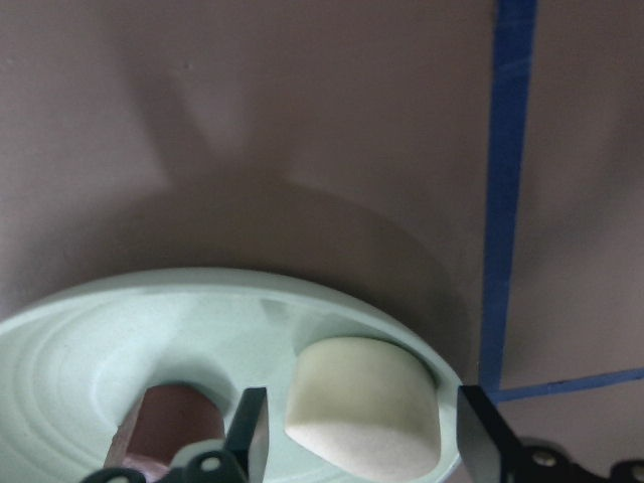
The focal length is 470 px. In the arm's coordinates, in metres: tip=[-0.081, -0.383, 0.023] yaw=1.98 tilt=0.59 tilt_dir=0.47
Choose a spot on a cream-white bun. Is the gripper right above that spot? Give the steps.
Cream-white bun: pixel (362, 403)
Spot straight below the gripper: (360, 410)
Offset right in the image ≈ -0.001 m
Offset up in the image ≈ 0.011 m
Image right, in the arm's axes = (cos(yaw), sin(yaw)) = (cos(1.98), sin(1.98)) = (-0.398, 0.917)
Image up, in the arm's axes = (-sin(yaw), cos(yaw)) = (-0.917, -0.398)
Move = offset right × image right + offset up × image up = -0.001 × (-0.398, 0.917) + 0.011 × (-0.917, -0.398) = (-0.010, -0.005) m
Target = tip + move = (-0.081, -0.383) + (-0.010, -0.005) = (-0.091, -0.388) m
Distance to move = √((-0.010)² + (-0.005)²) = 0.011 m
Lined up (within 0.02 m)? 0.011 < 0.02, so yes
